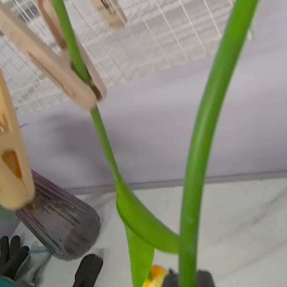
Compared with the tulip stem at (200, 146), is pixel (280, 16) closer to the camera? no
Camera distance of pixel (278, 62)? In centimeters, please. Its depth is about 34.7 centimeters.
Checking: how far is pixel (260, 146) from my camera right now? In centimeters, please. About 45.6 centimeters.
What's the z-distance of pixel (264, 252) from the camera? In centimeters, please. 40.1 centimeters.
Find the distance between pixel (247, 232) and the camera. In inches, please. 17.0 inches or so.
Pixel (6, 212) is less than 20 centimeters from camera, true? no
